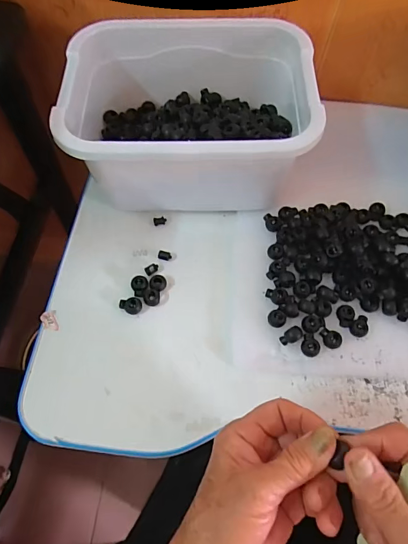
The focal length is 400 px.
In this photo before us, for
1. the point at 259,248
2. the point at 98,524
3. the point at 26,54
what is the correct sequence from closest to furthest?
the point at 259,248 < the point at 26,54 < the point at 98,524

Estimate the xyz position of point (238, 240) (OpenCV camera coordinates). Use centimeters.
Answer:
(3.8, -3.5, 44.1)

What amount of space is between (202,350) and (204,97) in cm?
30.4

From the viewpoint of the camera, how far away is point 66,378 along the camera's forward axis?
372 mm

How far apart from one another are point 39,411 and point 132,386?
0.279 feet

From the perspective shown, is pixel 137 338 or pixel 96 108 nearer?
pixel 137 338

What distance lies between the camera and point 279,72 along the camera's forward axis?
466 millimetres

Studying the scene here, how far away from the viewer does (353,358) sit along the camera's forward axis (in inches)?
15.19

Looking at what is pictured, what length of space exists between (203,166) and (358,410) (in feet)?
0.937

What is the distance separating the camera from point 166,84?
48.7 centimetres

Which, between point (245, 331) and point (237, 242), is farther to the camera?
point (237, 242)

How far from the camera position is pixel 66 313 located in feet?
1.322

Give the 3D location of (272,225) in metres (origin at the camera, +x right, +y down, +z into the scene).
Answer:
(0.077, -0.052, 0.444)

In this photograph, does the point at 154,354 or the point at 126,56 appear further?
the point at 126,56

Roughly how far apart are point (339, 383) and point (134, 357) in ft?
0.654

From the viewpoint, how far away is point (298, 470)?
0.800 ft

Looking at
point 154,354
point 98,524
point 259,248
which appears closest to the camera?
point 154,354

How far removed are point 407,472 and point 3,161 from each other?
0.924 m

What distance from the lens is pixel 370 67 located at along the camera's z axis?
1.709ft

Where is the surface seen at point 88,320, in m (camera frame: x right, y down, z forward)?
(-0.116, 0.048, 0.398)

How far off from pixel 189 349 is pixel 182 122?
0.807 feet

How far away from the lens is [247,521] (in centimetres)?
23.4

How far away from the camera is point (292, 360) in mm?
389
